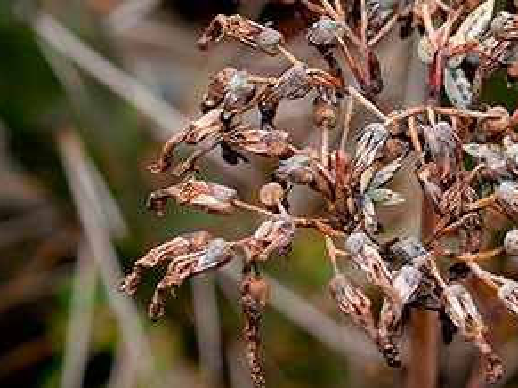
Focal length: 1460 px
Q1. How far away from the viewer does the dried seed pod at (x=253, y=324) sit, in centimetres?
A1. 25.8 cm.

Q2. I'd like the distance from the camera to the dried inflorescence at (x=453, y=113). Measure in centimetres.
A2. 26.8 cm.

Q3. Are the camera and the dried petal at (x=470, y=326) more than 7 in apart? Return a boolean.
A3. True

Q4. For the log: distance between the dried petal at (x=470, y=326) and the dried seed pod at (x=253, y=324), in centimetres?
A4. 3.8 cm.

